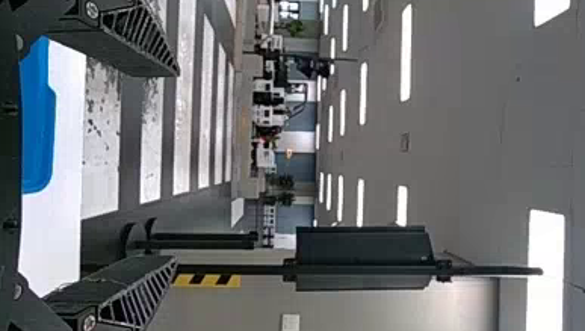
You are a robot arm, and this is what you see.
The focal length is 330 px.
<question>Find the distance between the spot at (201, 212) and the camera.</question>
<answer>430.9 centimeters</answer>
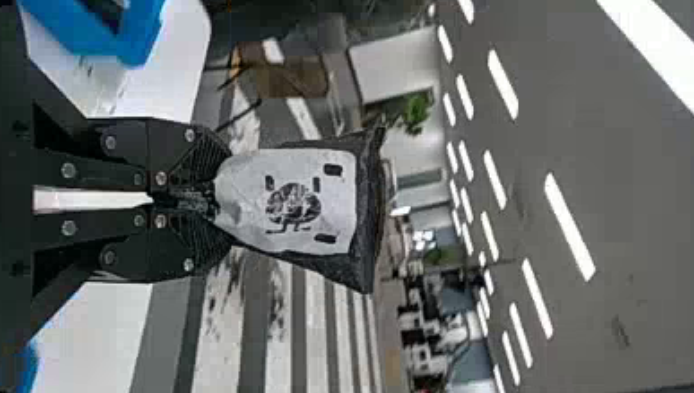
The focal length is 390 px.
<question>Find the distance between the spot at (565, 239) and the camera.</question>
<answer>451.4 centimeters</answer>
